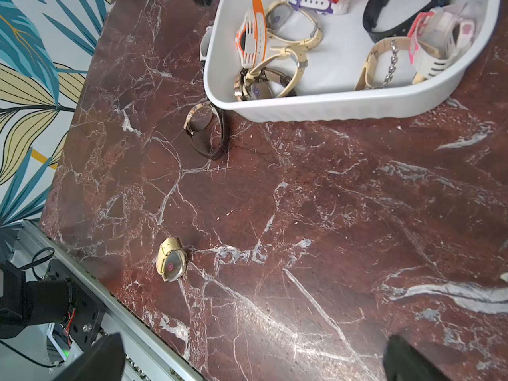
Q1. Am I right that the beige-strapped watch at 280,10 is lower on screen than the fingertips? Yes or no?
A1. No.

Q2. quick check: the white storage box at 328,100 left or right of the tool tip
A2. right

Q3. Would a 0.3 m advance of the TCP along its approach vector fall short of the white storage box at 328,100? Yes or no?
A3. No.

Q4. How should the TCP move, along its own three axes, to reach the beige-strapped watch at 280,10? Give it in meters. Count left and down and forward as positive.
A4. (-0.034, -0.127, 0.305)

